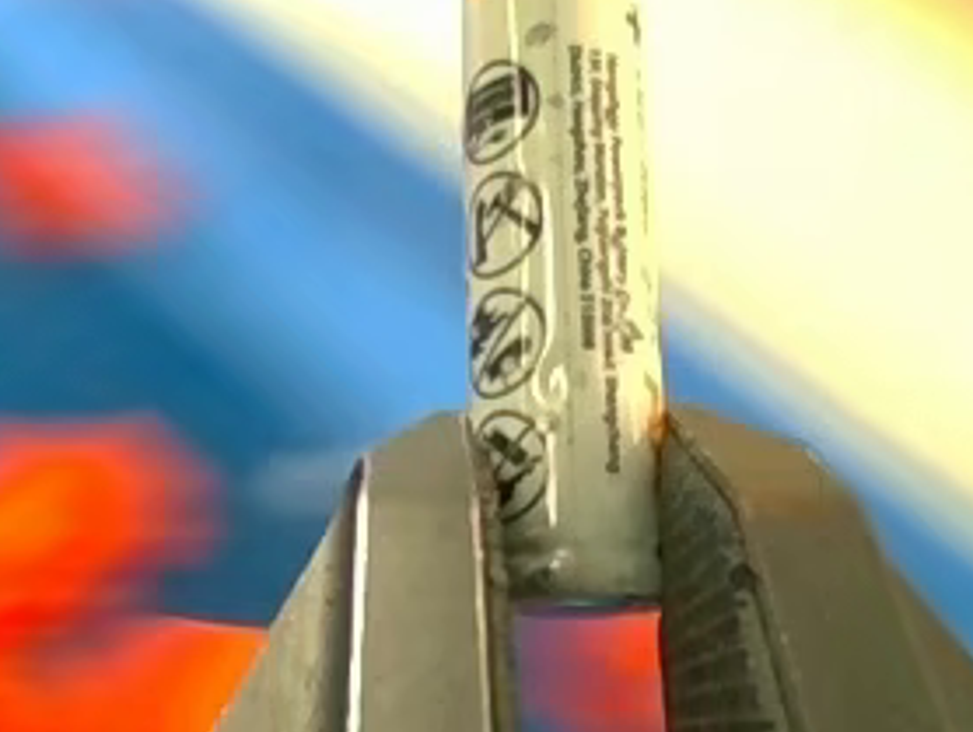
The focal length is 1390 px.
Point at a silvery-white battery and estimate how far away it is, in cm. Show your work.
Location: (565, 281)
Endpoints: (471, 283), (656, 277)
Size in pixels = sqrt((656 - 471)^2 + (283 - 277)^2) = 185 px
True size ≈ 1.3 cm
Depth = focal length * true size / size in pixels = 1390 * 1.3 / 185 = 9.8 cm
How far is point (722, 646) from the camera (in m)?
0.07
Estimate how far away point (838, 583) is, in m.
0.07
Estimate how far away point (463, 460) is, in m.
0.09
